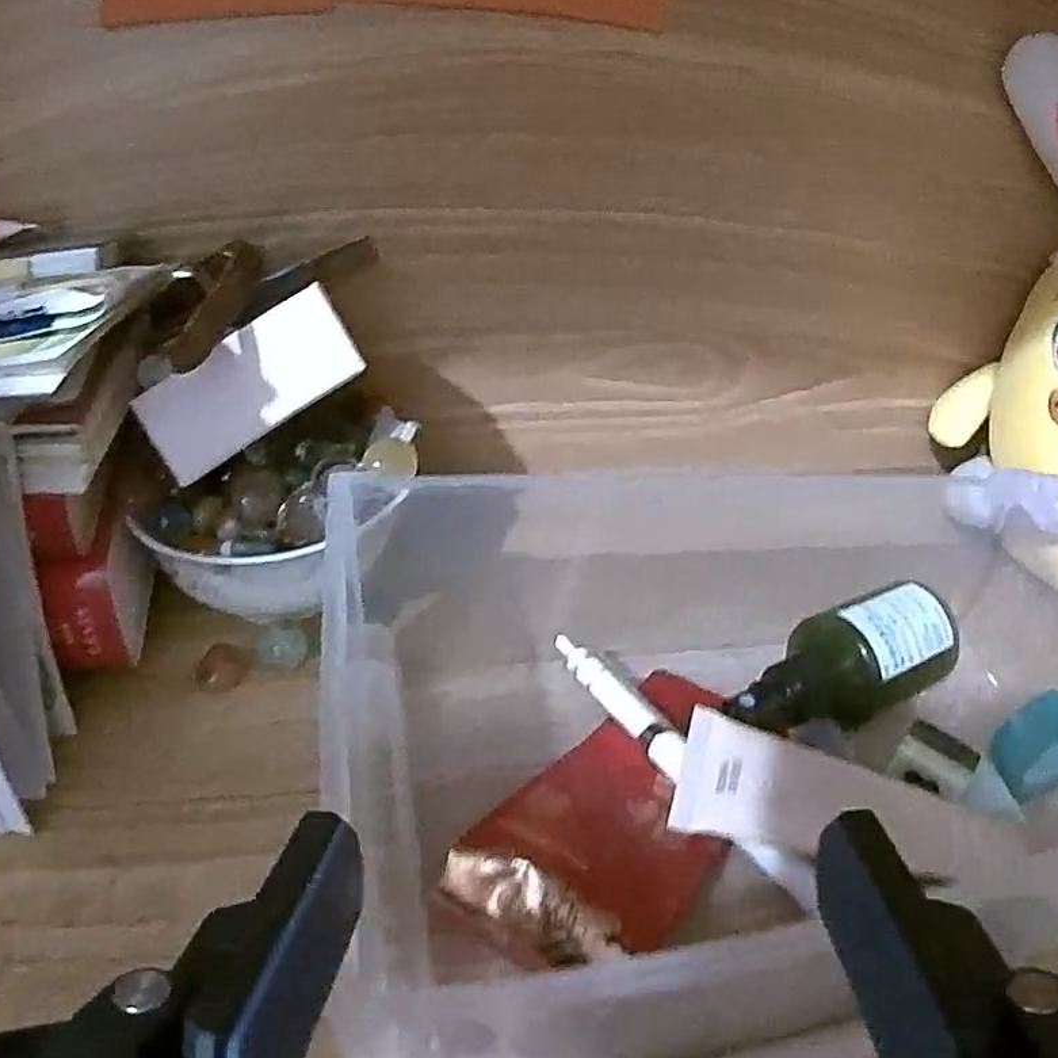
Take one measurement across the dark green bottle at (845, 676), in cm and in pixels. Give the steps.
Real size ≈ 3.9 cm
Opposite edges: (812, 616), (869, 719)
Apparent size = √((869 - 812)² + (719 - 616)²) = 118 px
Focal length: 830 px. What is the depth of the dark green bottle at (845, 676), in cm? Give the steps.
Depth = focal length × real size / apparent size = 830 × 3.9 / 118 = 27.4 cm
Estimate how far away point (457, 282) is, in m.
0.312
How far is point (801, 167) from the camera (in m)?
0.316
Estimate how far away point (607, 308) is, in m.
0.338
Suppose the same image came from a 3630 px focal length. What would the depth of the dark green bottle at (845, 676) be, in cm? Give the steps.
Depth = focal length × real size / apparent size = 3630 × 3.9 / 118 = 120.0 cm
